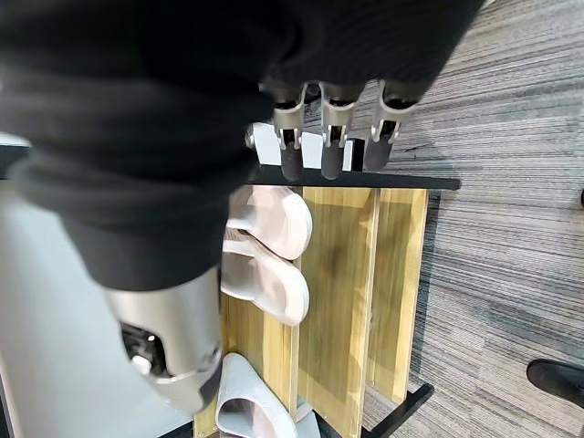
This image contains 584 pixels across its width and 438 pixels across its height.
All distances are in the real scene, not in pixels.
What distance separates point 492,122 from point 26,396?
905mm

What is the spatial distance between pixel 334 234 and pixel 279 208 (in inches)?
8.05

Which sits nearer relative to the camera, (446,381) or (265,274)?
(265,274)

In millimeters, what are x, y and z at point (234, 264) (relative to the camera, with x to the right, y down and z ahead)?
(-69, 48, 435)

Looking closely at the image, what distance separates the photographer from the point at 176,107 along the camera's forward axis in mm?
42

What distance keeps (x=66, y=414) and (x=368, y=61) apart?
0.600 m

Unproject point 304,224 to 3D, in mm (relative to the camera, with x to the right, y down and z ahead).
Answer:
(30, -10, 333)

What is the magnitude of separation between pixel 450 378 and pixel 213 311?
31.00 inches

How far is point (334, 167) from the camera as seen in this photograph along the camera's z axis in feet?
0.624

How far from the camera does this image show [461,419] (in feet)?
2.118

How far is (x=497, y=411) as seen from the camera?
1.929 ft

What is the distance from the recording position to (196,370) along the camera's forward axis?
6.7cm

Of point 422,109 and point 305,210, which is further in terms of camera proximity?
point 422,109

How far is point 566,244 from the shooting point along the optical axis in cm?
49.1

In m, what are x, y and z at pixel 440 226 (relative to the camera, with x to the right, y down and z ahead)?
(0.367, -0.014, 0.651)

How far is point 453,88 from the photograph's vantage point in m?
0.604

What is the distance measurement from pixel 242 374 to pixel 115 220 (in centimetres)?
48.7

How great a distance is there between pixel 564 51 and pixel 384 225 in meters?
0.417

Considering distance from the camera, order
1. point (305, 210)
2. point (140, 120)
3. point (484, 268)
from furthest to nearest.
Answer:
point (484, 268) → point (305, 210) → point (140, 120)

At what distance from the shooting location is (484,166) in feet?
1.883

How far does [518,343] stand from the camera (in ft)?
1.820

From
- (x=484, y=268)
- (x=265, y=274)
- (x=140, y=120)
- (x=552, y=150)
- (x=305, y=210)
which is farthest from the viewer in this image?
(x=484, y=268)

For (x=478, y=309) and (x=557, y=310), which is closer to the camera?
(x=557, y=310)
